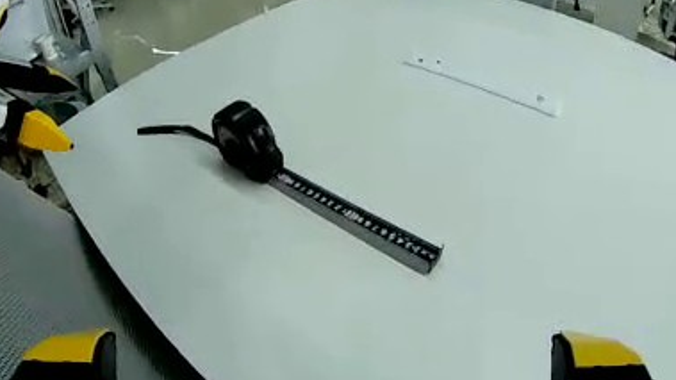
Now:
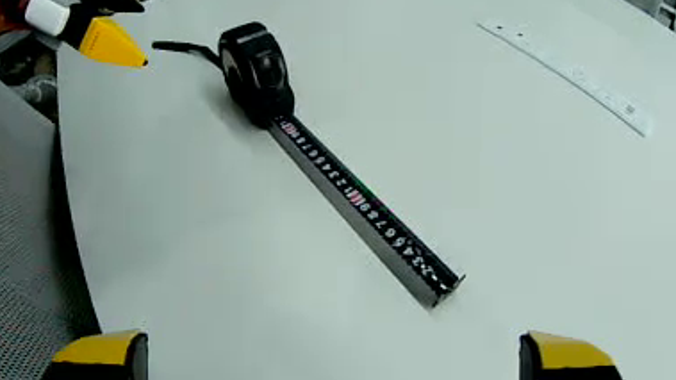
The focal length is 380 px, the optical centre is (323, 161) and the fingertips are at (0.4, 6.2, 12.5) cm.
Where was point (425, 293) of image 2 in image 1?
[421, 265]
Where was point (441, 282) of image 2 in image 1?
[430, 254]
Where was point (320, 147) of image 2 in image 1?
[313, 186]
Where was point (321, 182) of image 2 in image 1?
[323, 211]
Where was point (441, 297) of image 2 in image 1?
[432, 264]
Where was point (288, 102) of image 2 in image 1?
[278, 158]
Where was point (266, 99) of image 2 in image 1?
[263, 159]
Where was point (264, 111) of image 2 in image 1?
[263, 169]
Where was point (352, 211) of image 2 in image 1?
[354, 226]
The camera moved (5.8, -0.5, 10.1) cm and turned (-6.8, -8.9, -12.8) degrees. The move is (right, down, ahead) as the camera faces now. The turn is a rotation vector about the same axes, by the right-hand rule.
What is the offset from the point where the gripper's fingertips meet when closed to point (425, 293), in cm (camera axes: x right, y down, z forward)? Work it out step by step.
Match in image 1: (421, 265)
Lens distortion: small
Corrected for the turn = (421, 265) rotated by (6.8, 8.9, 12.8) degrees = (461, 248)
Shift in y = 248 - 293 = -45 px
Pixels from centre = 248 - 161 = 87 px
Depth = (focal length * move down - pixels from centre * move ahead) / shift = (380 * (-0.5) - 87 * 10.1) / (-45) = (-190 - 878.7) / (-45) = -1068.7 / (-45) = 23.7 cm
Right of the camera ≈ 6.9 cm
Down from the camera ≈ 8.9 cm
From the fingertips = (right, down, depth) - fingertips = (6.9, 8.9, 23.7) - (0.4, 6.2, 12.5) = (6.5, 2.7, 11.2) cm
If I closed now, would that point be between the fingertips? no
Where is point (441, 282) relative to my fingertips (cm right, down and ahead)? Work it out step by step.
Match in image 1: (430, 254)
Lens distortion: small
Corrected for the turn = (430, 254) rotated by (6.8, 8.9, 12.8) degrees = (473, 240)
Shift in y = 240 - 282 = -42 px
Pixels from centre = 240 - 161 = 79 px
Depth = (focal length * move down - pixels from centre * move ahead) / shift = (380 * (-0.5) - 79 * 10.1) / (-42) = (-190 - 797.9) / (-42) = -987.9 / (-42) = 23.5 cm
Right of the camera ≈ 7.9 cm
Down from the camera ≈ 8.1 cm
From the fingertips = (right, down, depth) - fingertips = (7.9, 8.1, 23.5) - (0.4, 6.2, 12.5) = (7.5, 1.9, 11.0) cm
If I closed now, would that point be between the fingertips? no
